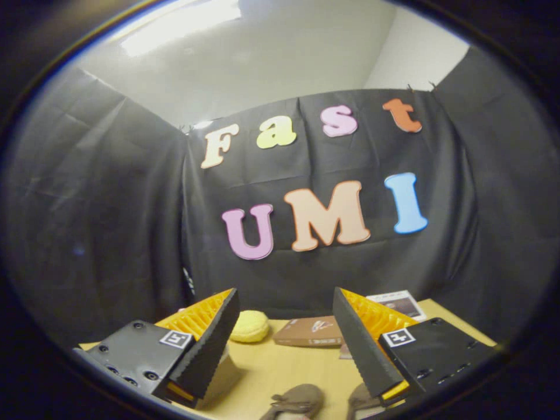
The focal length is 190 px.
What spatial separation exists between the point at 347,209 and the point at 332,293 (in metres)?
0.46

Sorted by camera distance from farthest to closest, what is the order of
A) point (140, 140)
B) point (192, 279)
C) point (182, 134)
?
point (182, 134) > point (192, 279) > point (140, 140)

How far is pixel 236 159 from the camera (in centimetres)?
111.5

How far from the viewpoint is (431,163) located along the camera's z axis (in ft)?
2.33

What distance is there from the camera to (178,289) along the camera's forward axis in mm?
918

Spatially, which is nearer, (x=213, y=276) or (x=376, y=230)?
(x=376, y=230)

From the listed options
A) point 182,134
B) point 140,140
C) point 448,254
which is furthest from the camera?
point 182,134

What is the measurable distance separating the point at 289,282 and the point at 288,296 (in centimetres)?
8.7

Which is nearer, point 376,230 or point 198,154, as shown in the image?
point 376,230

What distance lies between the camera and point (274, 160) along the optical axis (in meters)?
1.02

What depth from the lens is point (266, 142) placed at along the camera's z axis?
3.476ft

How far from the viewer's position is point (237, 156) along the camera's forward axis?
111.8 cm

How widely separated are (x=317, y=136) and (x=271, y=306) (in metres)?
1.07

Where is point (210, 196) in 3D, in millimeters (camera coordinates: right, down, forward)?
(-428, -95, 1132)

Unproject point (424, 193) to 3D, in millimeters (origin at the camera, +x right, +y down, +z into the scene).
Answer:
(675, -99, 713)

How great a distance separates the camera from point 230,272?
39.20 inches

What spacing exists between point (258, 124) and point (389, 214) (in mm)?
970

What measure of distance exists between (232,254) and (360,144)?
95.8 cm

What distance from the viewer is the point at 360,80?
1768 millimetres

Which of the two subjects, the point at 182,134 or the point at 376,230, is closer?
the point at 376,230

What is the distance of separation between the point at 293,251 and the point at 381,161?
2.215ft

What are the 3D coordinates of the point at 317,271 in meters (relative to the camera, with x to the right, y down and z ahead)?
(0.172, 0.331, 0.843)

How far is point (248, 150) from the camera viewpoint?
1097 millimetres
